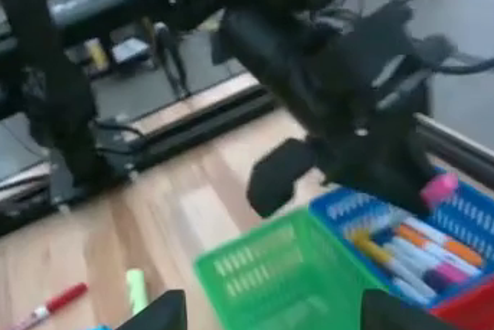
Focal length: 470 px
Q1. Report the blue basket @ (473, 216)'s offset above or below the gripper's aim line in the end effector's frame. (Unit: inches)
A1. 2.8 inches down.

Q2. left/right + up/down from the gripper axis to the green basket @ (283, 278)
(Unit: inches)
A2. 1.5 inches to the right, 5.6 inches down.

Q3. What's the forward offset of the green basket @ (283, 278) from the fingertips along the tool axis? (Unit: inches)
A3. 11.5 inches.

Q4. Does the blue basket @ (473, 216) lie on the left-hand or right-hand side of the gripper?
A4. Right.

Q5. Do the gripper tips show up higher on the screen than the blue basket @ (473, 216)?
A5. No.

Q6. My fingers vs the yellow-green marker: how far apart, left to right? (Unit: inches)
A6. 4.2 inches to the left.

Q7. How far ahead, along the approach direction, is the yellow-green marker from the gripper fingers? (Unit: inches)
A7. 13.1 inches.

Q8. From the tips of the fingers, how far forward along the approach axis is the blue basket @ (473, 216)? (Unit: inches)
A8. 10.2 inches.

